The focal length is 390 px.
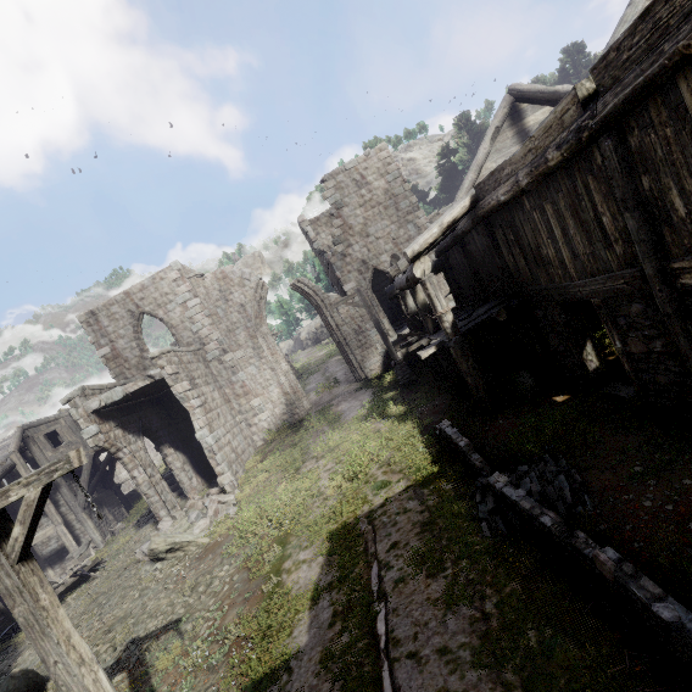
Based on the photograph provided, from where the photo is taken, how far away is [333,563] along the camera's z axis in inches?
313

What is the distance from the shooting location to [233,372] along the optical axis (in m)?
21.3

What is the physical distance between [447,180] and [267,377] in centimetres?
4616

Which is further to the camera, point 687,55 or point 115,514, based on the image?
point 115,514

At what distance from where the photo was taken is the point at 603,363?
8.65 m

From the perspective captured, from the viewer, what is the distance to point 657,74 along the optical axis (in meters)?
4.45

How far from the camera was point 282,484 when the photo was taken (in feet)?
44.6

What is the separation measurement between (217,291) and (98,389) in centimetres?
762

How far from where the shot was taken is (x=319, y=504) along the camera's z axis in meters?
10.7

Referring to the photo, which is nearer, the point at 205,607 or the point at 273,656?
the point at 273,656

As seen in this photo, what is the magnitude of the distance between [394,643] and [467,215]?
1023 centimetres

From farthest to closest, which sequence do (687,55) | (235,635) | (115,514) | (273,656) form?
(115,514) → (235,635) → (273,656) → (687,55)

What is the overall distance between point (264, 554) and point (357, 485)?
9.40ft

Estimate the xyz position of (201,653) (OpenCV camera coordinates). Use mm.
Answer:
(-2852, 6106, 7675)

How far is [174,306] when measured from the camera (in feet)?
69.6

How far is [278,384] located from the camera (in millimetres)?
21758

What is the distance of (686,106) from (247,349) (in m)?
19.9

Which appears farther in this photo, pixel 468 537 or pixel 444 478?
pixel 444 478

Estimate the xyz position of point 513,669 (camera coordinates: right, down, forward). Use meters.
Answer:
(1.89, 3.65, 4.21)

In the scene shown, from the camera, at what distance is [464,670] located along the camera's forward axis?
14.7 feet

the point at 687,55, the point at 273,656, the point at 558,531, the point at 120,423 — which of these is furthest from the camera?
the point at 120,423

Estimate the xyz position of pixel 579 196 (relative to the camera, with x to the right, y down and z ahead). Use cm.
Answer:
(405, -258, 666)

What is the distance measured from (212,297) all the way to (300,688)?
19.0m
